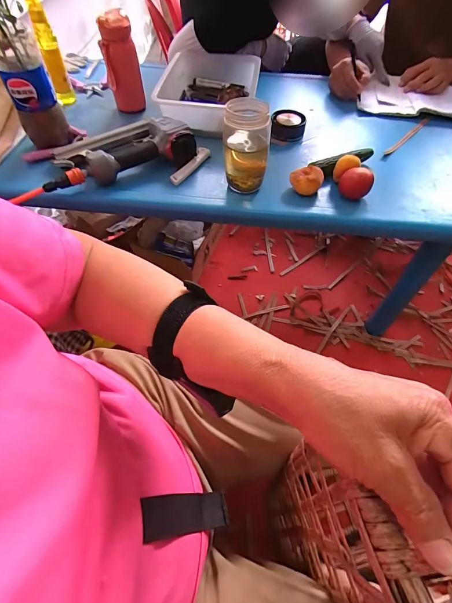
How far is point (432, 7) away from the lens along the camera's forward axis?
80.6cm

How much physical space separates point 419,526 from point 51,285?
27.4 centimetres

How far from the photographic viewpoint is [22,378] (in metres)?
0.208

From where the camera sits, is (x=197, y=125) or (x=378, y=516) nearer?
(x=378, y=516)

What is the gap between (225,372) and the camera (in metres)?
0.225

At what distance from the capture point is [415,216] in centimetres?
54.9

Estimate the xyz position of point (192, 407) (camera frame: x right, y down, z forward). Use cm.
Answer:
(-3.9, 12.5, 39.8)

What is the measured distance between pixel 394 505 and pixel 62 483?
185 mm

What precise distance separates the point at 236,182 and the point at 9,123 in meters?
0.462

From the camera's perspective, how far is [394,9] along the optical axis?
2.763ft

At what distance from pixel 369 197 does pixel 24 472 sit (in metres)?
0.619

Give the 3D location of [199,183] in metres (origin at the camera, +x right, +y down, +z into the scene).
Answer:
(-0.049, -0.222, 0.600)

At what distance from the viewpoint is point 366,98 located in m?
0.763

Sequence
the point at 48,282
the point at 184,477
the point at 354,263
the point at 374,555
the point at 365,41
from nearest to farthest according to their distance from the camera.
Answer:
the point at 374,555
the point at 48,282
the point at 184,477
the point at 365,41
the point at 354,263

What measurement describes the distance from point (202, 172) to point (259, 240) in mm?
568

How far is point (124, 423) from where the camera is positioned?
0.328m

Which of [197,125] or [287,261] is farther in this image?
[287,261]

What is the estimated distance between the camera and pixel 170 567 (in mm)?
282

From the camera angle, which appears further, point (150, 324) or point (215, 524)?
point (215, 524)

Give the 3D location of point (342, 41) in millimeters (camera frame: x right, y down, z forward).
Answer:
(317, -704, 828)

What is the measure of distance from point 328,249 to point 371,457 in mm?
1042

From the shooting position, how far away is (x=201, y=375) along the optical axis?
0.786 feet

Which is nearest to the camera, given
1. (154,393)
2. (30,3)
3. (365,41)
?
(154,393)
